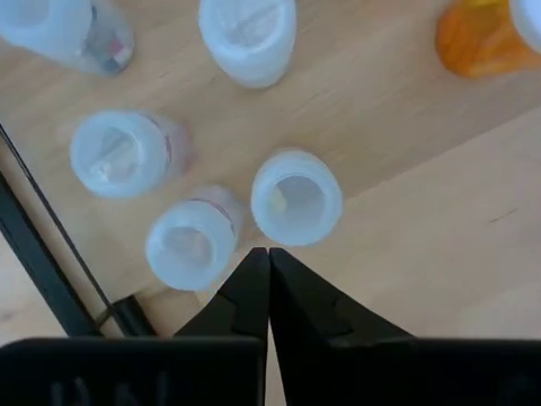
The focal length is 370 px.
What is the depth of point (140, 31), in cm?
17.8
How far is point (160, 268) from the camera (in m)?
0.138
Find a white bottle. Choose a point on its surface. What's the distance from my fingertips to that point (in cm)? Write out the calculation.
Where the fingertips would meet: pixel (265, 270), depth ≈ 11.0 cm
White bottle: pixel (247, 27), depth ≈ 12.1 cm
Forward = object depth - fingertip depth = 12.1 - 11.0 = 1.1 cm
Right of the fingertips ≈ -0.5 cm
Down from the fingertips ≈ -7.9 cm
Straight-line distance = √(forward² + right² + down²) = √(1.1² + (-0.5)² + (-7.9)²) = 8.0 cm
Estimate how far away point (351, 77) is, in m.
0.172
